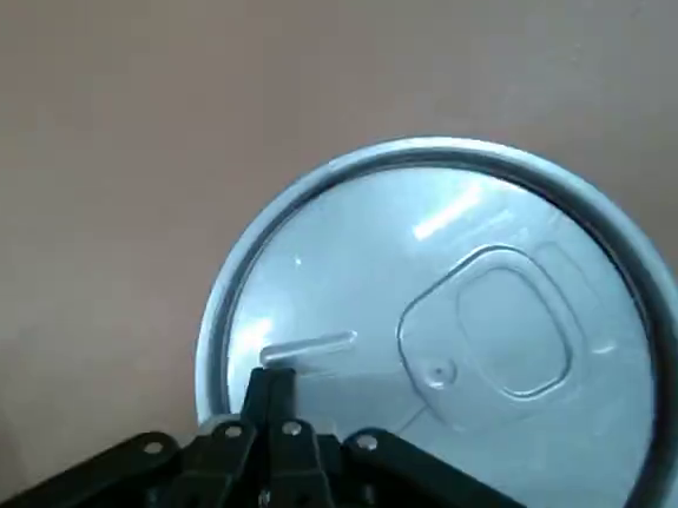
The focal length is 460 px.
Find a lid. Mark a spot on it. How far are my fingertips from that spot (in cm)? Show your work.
Where the fingertips would meet: at (277, 387), depth ≈ 15.6 cm
Lid: at (443, 310), depth ≈ 16.9 cm
Forward = object depth - fingertip depth = 16.9 - 15.6 = 1.3 cm
Right of the fingertips ≈ 6.1 cm
Down from the fingertips ≈ -2.4 cm
Straight-line distance = √(forward² + right² + down²) = √(1.3² + 6.1² + (-2.4)²) = 6.7 cm
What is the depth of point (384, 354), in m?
0.168
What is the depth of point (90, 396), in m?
0.372
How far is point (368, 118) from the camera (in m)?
0.371
